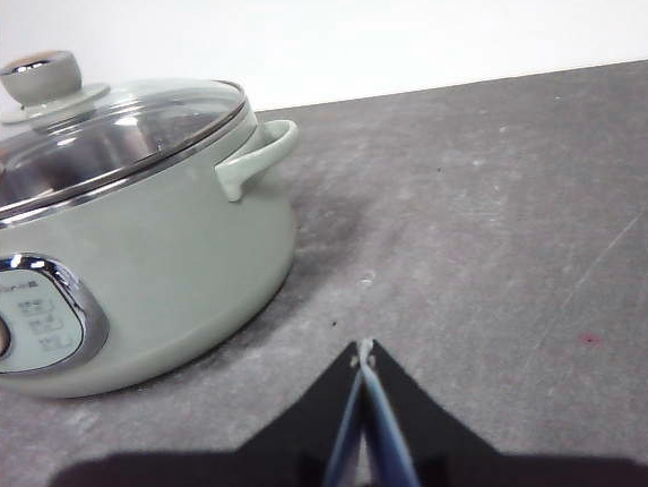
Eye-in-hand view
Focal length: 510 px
**Question:** Which lies at the greater depth: the lid or the pot?
**Answer:** the lid

**Question:** What's the knob at (40, 78)'s width, in centimeters? Roughly is fine. Spell it out.
**Answer:** three centimetres

**Question:** What's the spatial distance between the pot at (145, 225) and the lid at (54, 138), in centimeters? Roughly is fine. Spell it out.
**Answer:** eleven centimetres

**Question:** please estimate depth for the knob at (40, 78)
Measure in centimeters. Roughly is fine. Spell it out.
**Answer:** thirty-one centimetres

